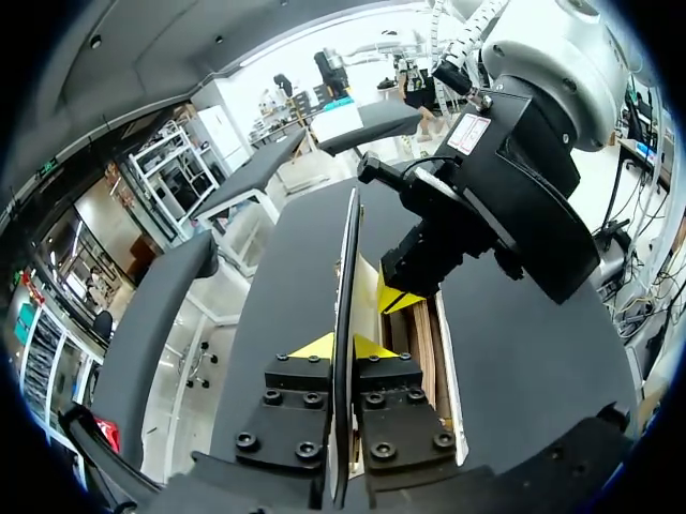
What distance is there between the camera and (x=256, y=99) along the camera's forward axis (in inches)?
159.48

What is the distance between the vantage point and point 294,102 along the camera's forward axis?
3.889 meters

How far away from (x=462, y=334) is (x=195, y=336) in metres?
1.804

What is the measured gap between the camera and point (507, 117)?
0.069m

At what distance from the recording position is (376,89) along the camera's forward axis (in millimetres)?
3815

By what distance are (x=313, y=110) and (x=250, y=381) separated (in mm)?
4919

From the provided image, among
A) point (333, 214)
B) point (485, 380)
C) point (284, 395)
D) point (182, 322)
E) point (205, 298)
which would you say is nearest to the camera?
point (284, 395)

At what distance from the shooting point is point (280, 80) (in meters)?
3.417

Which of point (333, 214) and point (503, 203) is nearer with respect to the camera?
point (503, 203)

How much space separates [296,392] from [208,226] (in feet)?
5.942

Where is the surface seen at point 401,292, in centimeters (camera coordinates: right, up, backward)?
(4.5, -2.9, -17.1)

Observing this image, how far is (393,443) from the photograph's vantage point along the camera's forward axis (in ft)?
0.154

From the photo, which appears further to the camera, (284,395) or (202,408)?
(202,408)

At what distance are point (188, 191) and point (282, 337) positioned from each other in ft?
11.681

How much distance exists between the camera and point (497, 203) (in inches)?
2.81

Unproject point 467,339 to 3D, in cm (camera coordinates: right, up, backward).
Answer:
(17.2, -11.7, -26.3)

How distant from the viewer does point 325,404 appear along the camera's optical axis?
0.216 feet

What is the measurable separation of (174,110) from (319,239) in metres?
4.936

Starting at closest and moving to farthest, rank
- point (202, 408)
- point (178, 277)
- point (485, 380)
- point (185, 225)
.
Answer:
1. point (485, 380)
2. point (178, 277)
3. point (202, 408)
4. point (185, 225)

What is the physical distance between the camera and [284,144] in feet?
6.518

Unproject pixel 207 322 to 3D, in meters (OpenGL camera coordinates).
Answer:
(-1.203, -0.604, -1.696)

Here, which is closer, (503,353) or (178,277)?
(503,353)

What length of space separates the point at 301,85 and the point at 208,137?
2274 mm
